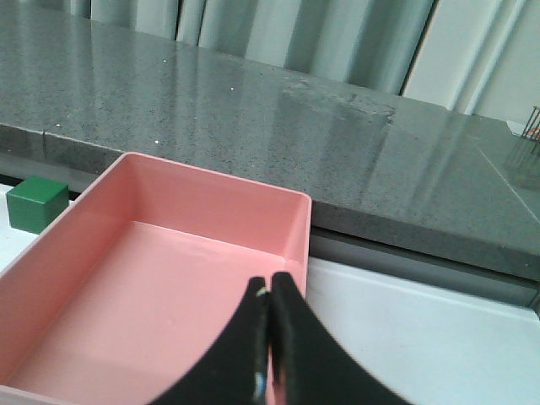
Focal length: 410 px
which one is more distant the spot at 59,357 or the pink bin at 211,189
the pink bin at 211,189
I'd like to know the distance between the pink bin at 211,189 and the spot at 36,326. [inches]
9.3 inches
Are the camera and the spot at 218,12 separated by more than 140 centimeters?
no
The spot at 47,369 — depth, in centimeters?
36.2 centimeters
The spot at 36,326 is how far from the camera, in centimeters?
37.8 centimeters
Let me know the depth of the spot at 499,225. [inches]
22.8 inches
